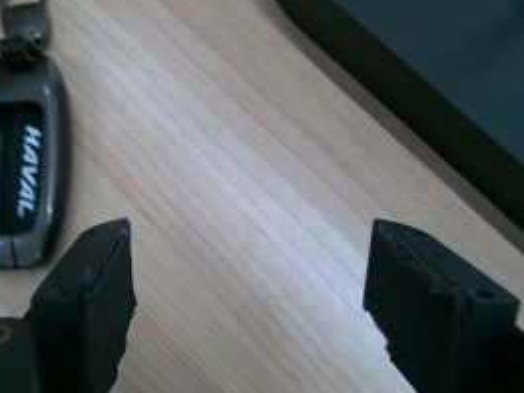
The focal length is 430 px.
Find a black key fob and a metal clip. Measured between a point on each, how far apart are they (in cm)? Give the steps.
Black key fob: at (20, 134), depth ≈ 17.2 cm
Metal clip: at (26, 26), depth ≈ 19.1 cm
Gap in the image plane ≈ 5.2 cm
Depth gap = 19.1 - 17.2 = 1.9 cm
Distance = sqrt(gap in the image plane^2 + depth gap^2) = sqrt(5.2^2 + 1.9^2) = 5.5 cm
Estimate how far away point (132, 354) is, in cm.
16.9
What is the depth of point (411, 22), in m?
0.198
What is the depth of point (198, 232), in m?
0.179
